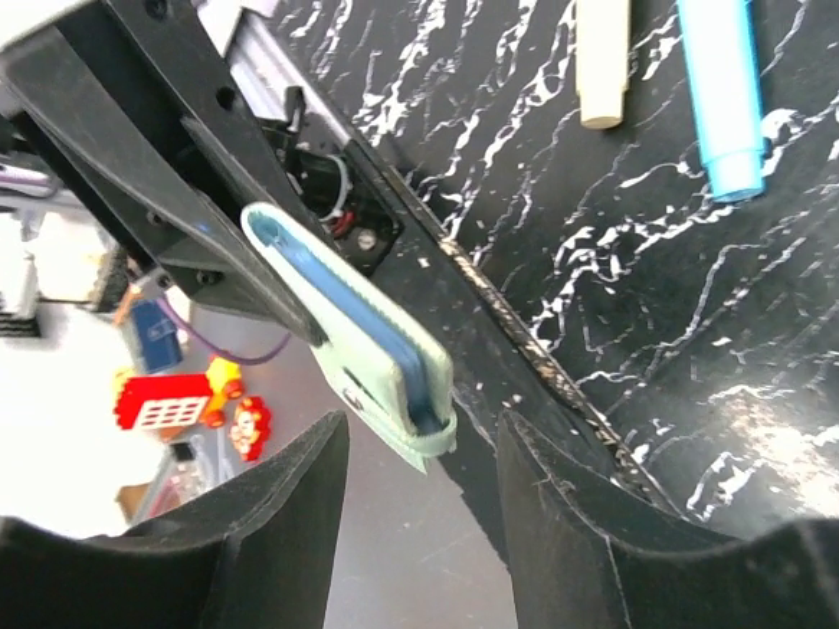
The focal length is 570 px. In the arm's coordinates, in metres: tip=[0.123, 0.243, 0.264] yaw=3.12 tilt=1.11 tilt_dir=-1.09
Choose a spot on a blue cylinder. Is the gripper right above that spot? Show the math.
Blue cylinder: pixel (718, 42)
Spot straight below the gripper: (718, 398)
Error right in the picture ~ 0.014 m
Error up in the picture ~ 0.194 m
Picture right, in the arm's axes = (cos(yaw), sin(yaw)) = (cos(3.12), sin(3.12)) = (-1.000, 0.022)
Picture up, in the arm's axes = (-sin(yaw), cos(yaw)) = (-0.022, -1.000)
Move = error right * picture right + error up * picture up = 0.014 * (-1.000, 0.022) + 0.194 * (-0.022, -1.000) = (-0.018, -0.194) m
Target = tip + move = (0.123, 0.243) + (-0.018, -0.194) = (0.105, 0.049) m
Distance to move = sqrt((-0.018)**2 + (-0.194)**2) = 0.195 m
Lined up (within 0.02 m)? 0.195 >= 0.02, so no
